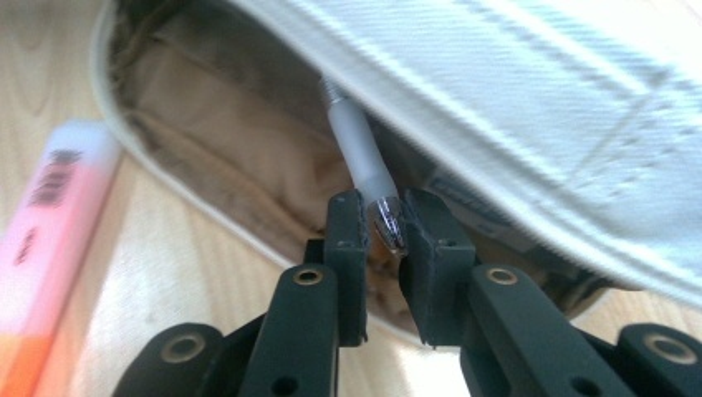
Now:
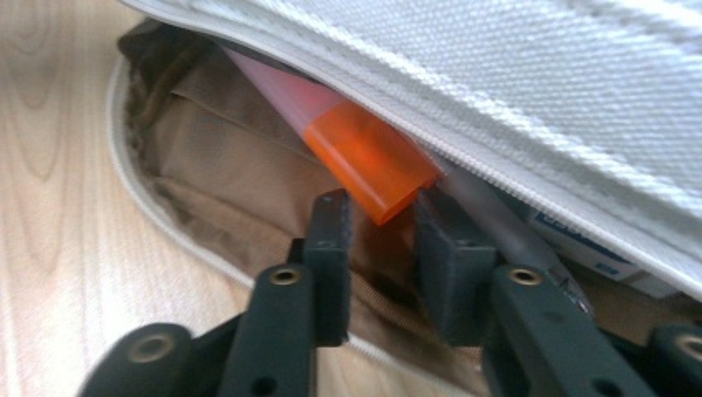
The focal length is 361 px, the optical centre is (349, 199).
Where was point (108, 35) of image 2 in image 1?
out of view
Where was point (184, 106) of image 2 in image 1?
[164, 49]
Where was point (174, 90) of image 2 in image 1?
[156, 33]
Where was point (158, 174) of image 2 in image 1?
[134, 106]
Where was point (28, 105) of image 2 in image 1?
[24, 44]
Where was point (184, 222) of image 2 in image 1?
[152, 150]
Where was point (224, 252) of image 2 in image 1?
[185, 178]
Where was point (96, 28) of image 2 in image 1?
out of view
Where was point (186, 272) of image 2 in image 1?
[153, 195]
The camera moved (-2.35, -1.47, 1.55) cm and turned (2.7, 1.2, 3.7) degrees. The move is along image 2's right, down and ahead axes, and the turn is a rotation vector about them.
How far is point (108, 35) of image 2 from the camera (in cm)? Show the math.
Match in image 1: out of view, so can't triangulate
Estimated depth ≈ 17.6 cm
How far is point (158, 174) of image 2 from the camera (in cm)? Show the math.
Match in image 1: (134, 106)
Lens distortion: small
Without the rotation = (134, 106) rotated by (-2.7, -1.2, -3.7) degrees = (121, 137)
Disparity in x = 121 - 158 = -37 px
Pixels from centre = 121 - 349 = -228 px
Depth = (focal length × move right - pixels from centre × move ahead) / disparity = (361 × (-2.35) - (-228) × 1.55) / (-37) = (-848.35 - (-353.4)) / (-37) = -494.95 / (-37) = 13.4 cm
